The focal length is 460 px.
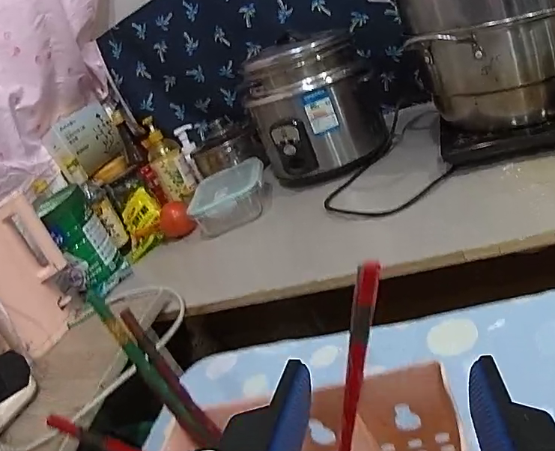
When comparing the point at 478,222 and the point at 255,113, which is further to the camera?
the point at 255,113

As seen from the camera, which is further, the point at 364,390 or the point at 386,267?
the point at 386,267

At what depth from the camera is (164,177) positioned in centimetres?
107.3

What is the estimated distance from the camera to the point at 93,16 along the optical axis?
114.5 cm

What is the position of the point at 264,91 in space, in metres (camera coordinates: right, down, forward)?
(-0.030, -0.245, 0.830)

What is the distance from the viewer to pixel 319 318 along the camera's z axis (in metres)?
0.668

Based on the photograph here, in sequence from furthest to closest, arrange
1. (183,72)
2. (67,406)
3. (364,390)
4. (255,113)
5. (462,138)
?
(183,72) → (255,113) → (462,138) → (67,406) → (364,390)

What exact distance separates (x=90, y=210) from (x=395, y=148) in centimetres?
61.3

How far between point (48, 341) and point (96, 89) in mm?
776

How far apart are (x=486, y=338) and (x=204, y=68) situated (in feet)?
3.234

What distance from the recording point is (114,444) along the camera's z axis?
0.249 metres

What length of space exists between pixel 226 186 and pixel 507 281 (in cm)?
53.2

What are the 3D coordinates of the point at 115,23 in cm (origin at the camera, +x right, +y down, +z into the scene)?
(-50.5, -58.7, 122.7)

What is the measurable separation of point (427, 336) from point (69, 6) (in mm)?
1153

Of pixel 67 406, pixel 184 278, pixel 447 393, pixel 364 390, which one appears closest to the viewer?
pixel 447 393

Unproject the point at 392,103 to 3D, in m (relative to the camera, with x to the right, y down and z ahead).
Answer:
(0.266, -0.297, 1.072)

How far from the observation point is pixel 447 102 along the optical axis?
27.20 inches

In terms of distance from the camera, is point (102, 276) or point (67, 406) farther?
point (102, 276)

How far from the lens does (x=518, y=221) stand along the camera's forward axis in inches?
20.05

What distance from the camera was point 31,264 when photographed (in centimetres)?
71.7

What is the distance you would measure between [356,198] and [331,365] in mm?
336

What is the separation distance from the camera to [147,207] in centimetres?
102.2

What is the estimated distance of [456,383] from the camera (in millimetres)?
385
